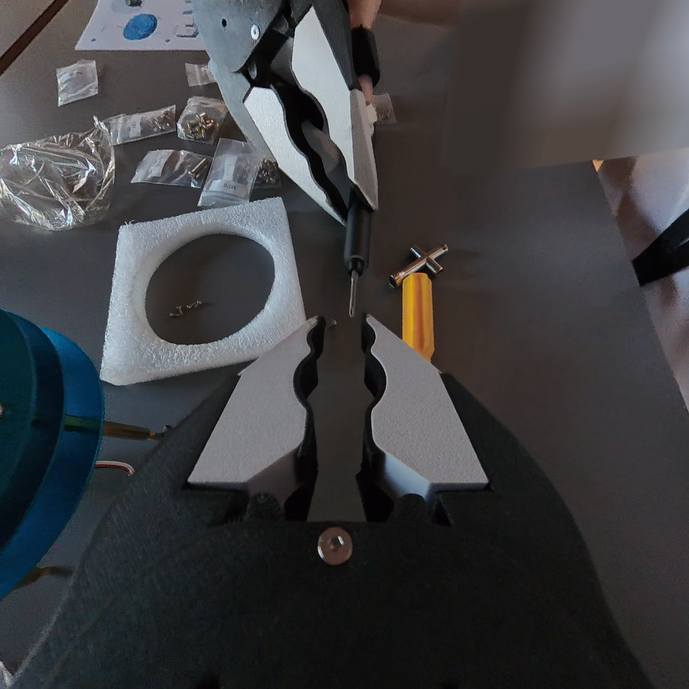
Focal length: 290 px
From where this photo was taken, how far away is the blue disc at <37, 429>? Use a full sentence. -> The depth of the blue disc at <37, 429> is 0.100 meters.
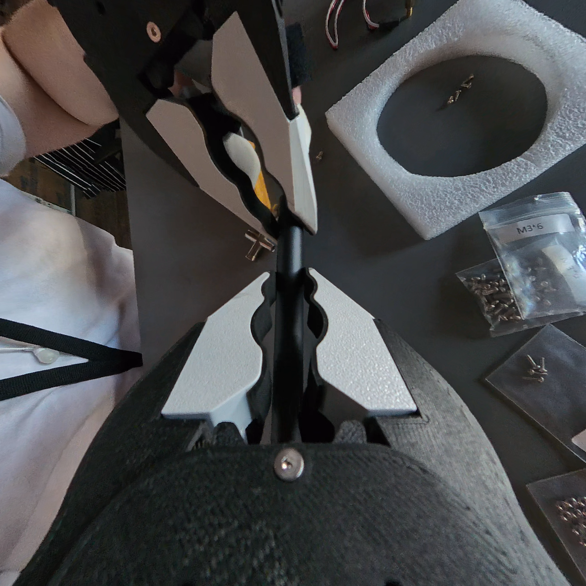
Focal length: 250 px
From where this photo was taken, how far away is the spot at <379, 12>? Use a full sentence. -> The depth of the spot at <379, 12> is 0.189 meters.
